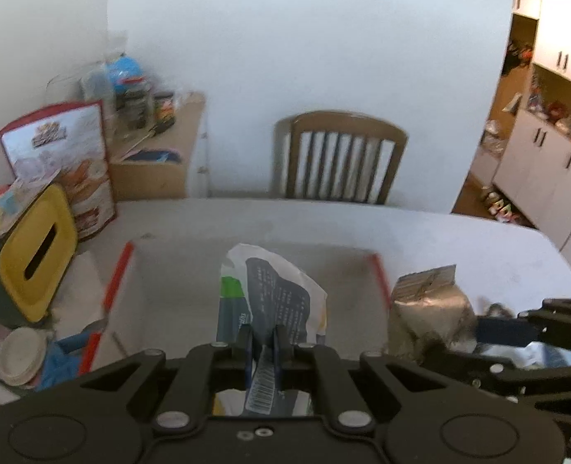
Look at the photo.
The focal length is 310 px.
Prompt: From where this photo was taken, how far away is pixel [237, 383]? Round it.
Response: around 9cm

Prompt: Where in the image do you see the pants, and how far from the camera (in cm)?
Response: not in the image

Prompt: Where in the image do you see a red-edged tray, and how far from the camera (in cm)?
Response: [119, 275], 26cm

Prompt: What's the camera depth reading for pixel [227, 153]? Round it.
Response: around 112cm

